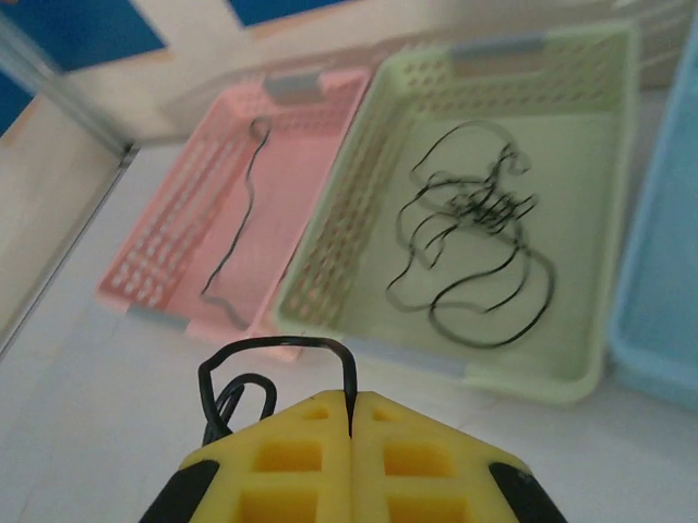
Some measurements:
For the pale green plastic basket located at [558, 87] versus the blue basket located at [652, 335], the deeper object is the pale green plastic basket.
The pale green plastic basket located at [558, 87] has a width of 21 cm.
